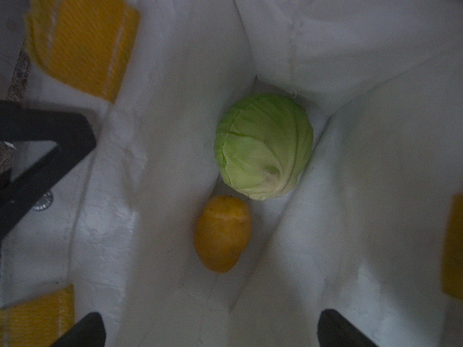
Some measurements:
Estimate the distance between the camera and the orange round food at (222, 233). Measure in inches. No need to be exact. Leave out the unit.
9

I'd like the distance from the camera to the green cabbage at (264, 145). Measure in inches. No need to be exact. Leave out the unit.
8

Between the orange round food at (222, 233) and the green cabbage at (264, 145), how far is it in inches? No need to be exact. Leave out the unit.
4

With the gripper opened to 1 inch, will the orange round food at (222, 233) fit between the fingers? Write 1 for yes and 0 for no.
0

